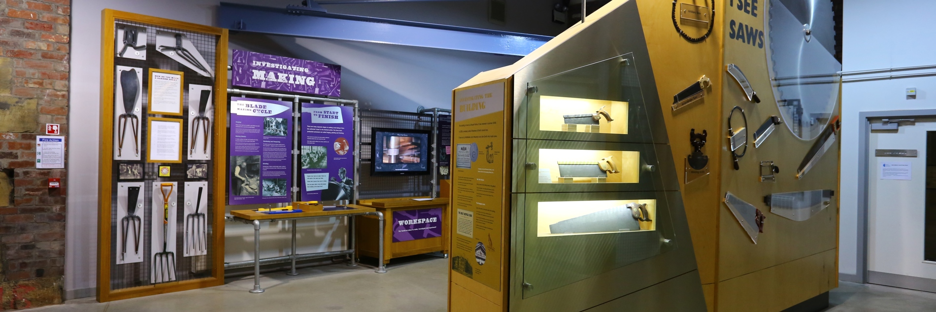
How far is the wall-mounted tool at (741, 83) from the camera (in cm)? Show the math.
Edges: (729, 64), (757, 103)
True size across the view ≈ 34.7 cm
Size in pixels = √((757 − 729)² + (103 − 64)²) = 48 px
Focal length ≈ 530 px
Distance from the camera = focal length × true size / size in pixels = 530 × 34.7 / 48 = 383.1 cm
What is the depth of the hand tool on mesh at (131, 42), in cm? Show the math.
Edges: (131, 25), (131, 58)
True size across the view ≈ 29.8 cm
Size in pixels = 58 − 25 = 33 px
Distance from the camera = focal length × true size / size in pixels = 530 × 29.8 / 33 = 478.6 cm
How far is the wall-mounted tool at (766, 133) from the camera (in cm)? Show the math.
Edges: (778, 117), (754, 143)
True size across the view ≈ 27.7 cm
Size in pixels = √((778 − 754)² + (143 − 117)²) = 35 px
Distance from the camera = focal length × true size / size in pixels = 530 × 27.7 / 35 = 419.5 cm
